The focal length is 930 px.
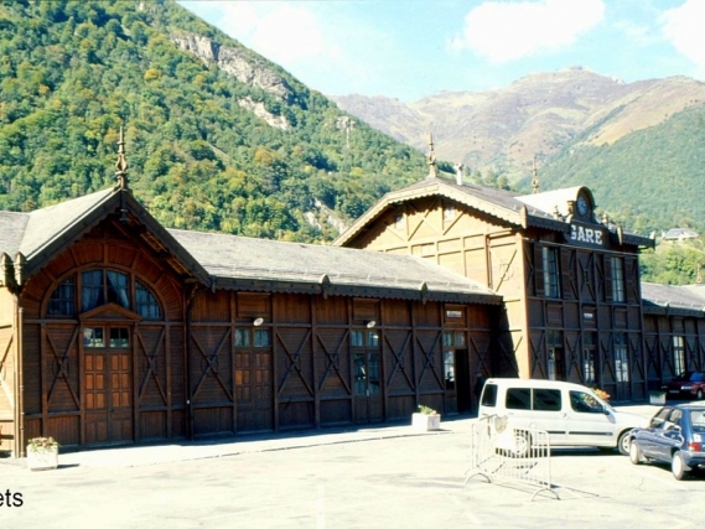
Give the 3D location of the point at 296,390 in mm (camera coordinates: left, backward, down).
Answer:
(1695, -28155, 3841)

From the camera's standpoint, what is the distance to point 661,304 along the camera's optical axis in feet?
146

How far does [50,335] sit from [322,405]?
964 centimetres

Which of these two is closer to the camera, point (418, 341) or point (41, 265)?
point (41, 265)

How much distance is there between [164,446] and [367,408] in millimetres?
8732

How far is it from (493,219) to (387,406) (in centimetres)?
929

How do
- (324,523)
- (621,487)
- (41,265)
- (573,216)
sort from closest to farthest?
(324,523) < (621,487) < (41,265) < (573,216)

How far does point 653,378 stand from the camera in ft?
142

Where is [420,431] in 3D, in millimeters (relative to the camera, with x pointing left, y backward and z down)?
(-2010, -27430, 4938)

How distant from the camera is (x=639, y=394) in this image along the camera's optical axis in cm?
4219

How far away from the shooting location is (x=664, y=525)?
12.8 metres

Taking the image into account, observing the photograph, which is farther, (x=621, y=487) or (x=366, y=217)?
(x=366, y=217)

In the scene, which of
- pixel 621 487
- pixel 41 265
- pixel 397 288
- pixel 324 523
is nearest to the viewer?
pixel 324 523

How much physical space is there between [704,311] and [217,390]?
30.3 meters

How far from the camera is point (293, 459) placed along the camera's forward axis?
69.2 ft

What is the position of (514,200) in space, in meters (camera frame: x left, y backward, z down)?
(-6.76, -38.79, -2.68)

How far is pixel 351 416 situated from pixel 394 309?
4.12 m

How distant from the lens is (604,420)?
22209 mm

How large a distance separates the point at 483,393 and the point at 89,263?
10.6 m

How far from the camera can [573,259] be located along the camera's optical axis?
38.1 metres

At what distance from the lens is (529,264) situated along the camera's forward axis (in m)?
35.5

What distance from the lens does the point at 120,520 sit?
43.4 feet

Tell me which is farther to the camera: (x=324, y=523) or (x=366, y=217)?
(x=366, y=217)
